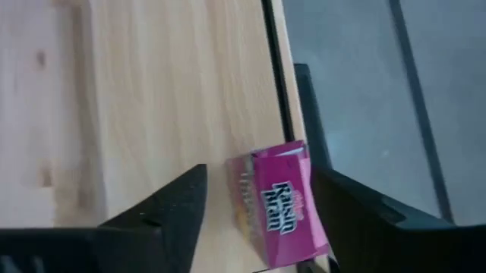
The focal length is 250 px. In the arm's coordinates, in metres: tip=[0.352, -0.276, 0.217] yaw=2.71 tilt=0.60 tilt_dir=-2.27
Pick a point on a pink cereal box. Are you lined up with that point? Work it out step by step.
Pink cereal box: pixel (281, 201)
Going straight down, the gripper lands at: (223, 185)
Gap right in the image ≈ 0.021 m
Gap up in the image ≈ -0.012 m
Image right, in the arm's axes = (cos(yaw), sin(yaw)) = (cos(2.71), sin(2.71)) = (-0.908, 0.418)
Image up, in the arm's axes = (-sin(yaw), cos(yaw)) = (-0.418, -0.908)
Move = gap right × image right + gap up × image up = 0.021 × (-0.908, 0.418) + (-0.012) × (-0.418, -0.908) = (-0.014, 0.020) m
Target = tip + move = (0.352, -0.276) + (-0.014, 0.020) = (0.338, -0.256) m
Distance to move = √((-0.014)² + 0.020²) = 0.024 m
Lined up (within 0.02 m)? 0.024 ≥ 0.02, so no
